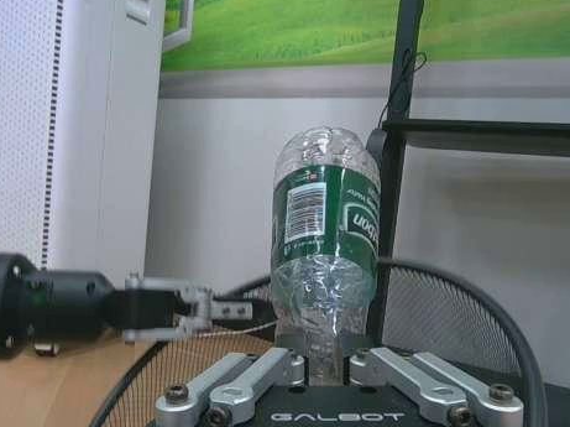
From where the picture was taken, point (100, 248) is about 115.5 centimeters away.
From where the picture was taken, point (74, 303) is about 30.2 centimeters away.
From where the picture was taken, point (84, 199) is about 109.8 centimeters away.
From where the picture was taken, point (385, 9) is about 120.3 centimeters away.
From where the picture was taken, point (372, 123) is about 122.0 centimeters away.
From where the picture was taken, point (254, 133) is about 140.1 centimeters away.
